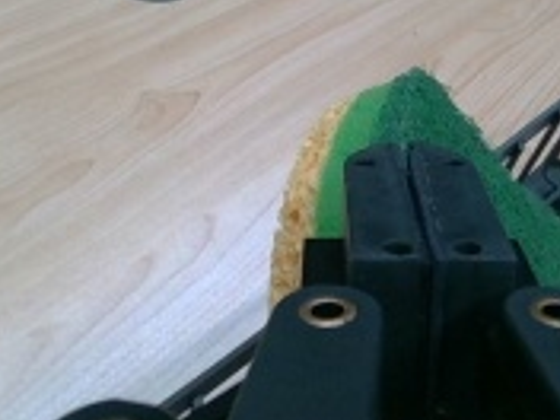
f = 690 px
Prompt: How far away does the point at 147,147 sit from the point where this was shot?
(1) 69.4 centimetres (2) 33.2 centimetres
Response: (2)

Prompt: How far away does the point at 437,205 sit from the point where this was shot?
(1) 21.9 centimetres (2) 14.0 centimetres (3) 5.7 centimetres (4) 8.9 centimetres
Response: (4)

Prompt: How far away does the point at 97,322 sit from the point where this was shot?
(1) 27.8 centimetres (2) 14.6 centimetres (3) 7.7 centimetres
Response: (1)

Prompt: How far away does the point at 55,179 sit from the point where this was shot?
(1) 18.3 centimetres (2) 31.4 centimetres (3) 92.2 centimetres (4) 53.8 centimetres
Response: (2)

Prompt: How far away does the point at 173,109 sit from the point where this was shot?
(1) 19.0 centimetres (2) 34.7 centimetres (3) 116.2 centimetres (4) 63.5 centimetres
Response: (2)

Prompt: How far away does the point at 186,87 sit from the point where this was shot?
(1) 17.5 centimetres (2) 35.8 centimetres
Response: (2)

